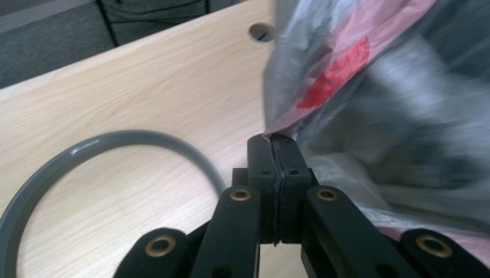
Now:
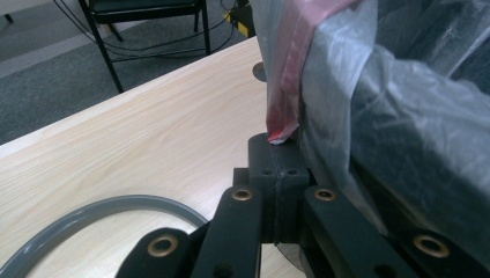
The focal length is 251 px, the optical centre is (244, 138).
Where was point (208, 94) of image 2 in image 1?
[206, 49]
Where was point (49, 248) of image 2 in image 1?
[66, 170]
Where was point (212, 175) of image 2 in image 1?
[207, 119]
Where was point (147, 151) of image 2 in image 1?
[150, 96]
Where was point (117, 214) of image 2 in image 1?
[123, 147]
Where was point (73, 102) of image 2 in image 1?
[72, 63]
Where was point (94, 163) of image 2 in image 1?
[102, 104]
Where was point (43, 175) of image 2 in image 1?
[57, 111]
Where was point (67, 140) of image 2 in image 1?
[77, 83]
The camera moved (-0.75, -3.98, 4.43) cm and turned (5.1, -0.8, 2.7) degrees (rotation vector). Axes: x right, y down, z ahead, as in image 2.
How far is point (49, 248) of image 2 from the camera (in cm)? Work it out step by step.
In image 1: (66, 170)
Lens distortion: small
With the camera's turn undone = (66, 170) rotated by (-5.1, 0.8, -2.7) degrees = (71, 201)
Parallax in y = 201 - 248 = -47 px
Pixels from centre = 201 - 138 = 63 px
Depth = (focal length · move down - pixels from centre · move ahead) / parallax = (251 · (-3.98) - 63 · 4.43) / (-47) = (-998.98 - 279.09) / (-47) = -1278.07 / (-47) = 27.2 cm
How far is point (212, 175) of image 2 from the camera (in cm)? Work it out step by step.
In image 1: (207, 119)
Lens distortion: small
With the camera's turn undone = (207, 119) rotated by (-5.1, 0.8, -2.7) degrees = (210, 143)
Parallax in y = 143 - 175 = -32 px
Pixels from centre = 143 - 138 = 5 px
Depth = (focal length · move down - pixels from centre · move ahead) / parallax = (251 · (-3.98) - 5 · 4.43) / (-32) = (-998.98 - 22.15) / (-32) = -1021.13 / (-32) = 31.9 cm
